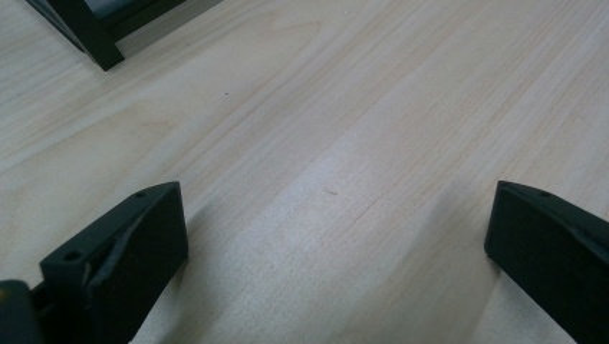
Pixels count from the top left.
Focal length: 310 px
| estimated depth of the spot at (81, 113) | 0.141m |
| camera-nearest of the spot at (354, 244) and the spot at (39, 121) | the spot at (354, 244) |
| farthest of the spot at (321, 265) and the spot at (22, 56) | the spot at (22, 56) |
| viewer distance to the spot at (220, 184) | 0.124m |
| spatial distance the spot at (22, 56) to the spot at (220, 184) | 0.139m |
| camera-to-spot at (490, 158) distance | 0.128m |
